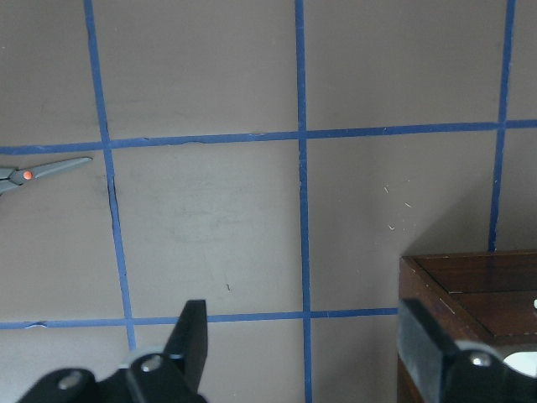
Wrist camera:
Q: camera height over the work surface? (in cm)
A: The camera is at 48.2cm.
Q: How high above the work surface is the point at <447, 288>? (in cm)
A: It's 8.4cm up.
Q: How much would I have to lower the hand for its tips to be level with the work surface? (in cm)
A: The tips are 33.3cm up.
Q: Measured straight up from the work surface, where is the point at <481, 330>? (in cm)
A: Its height is 17.3cm.
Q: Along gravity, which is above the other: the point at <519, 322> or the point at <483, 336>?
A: The point at <483, 336> is higher.
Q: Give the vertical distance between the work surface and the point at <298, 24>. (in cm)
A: It's 0.0cm up.
